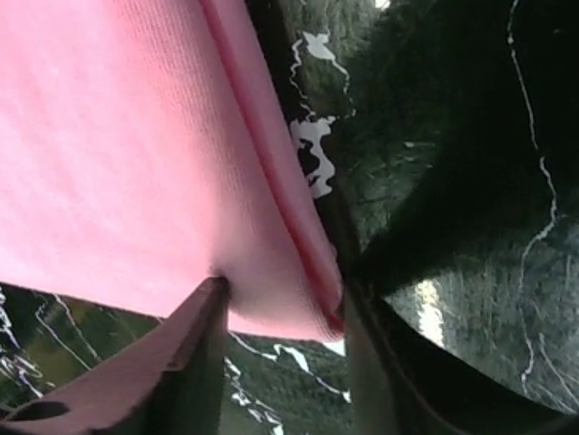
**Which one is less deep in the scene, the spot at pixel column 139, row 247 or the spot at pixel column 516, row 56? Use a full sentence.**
Of the two, the spot at pixel column 139, row 247 and the spot at pixel column 516, row 56, the one nearest the camera is the spot at pixel column 516, row 56.

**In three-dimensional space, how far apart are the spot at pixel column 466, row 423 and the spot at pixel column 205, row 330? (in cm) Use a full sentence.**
Measured point to point, the spot at pixel column 466, row 423 and the spot at pixel column 205, row 330 are 5.6 centimeters apart.

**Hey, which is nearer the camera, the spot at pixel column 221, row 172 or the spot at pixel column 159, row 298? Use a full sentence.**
Checking the spot at pixel column 221, row 172 against the spot at pixel column 159, row 298, the one with less depth is the spot at pixel column 221, row 172.

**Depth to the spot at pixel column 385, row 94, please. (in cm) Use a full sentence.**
Seen from the camera, the spot at pixel column 385, row 94 lies at a depth of 10.9 centimeters.

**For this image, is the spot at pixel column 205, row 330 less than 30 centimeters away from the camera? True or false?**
true

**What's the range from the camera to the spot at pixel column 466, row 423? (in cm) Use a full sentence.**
Looking through the camera, the spot at pixel column 466, row 423 is about 6.7 centimeters away.

